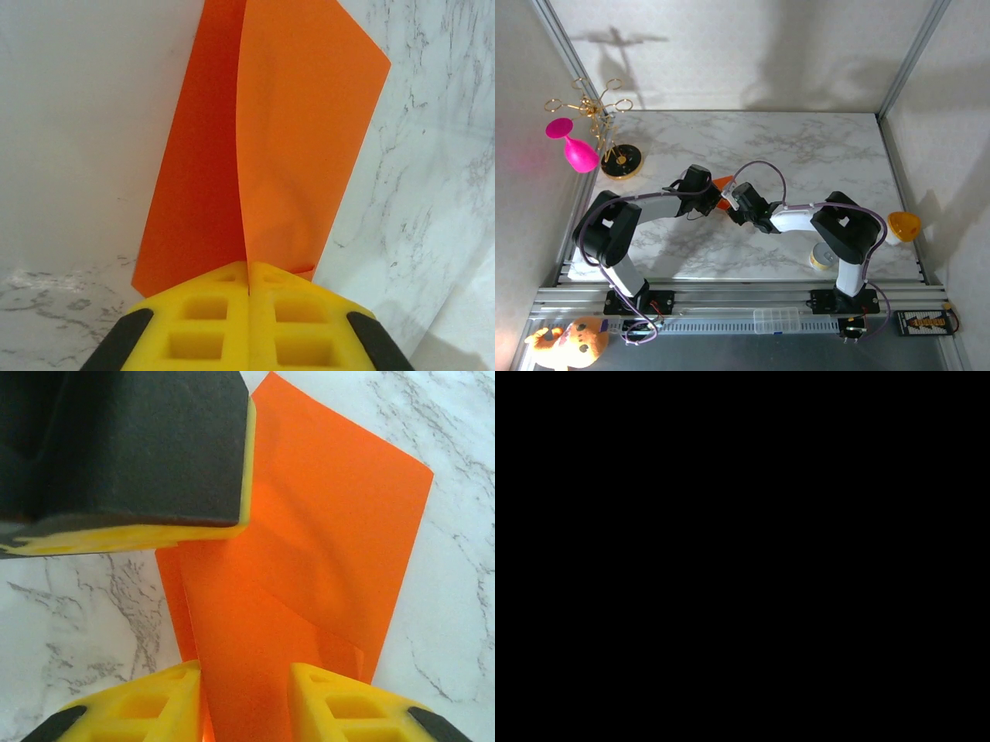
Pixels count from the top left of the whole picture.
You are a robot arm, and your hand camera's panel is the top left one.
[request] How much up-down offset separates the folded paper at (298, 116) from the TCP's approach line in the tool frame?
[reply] 3.9 cm up in the wrist view.
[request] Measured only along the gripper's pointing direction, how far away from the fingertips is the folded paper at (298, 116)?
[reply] About 4.4 cm along the axis.
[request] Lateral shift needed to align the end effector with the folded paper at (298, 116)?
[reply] I'd say 1.8 cm to the right.
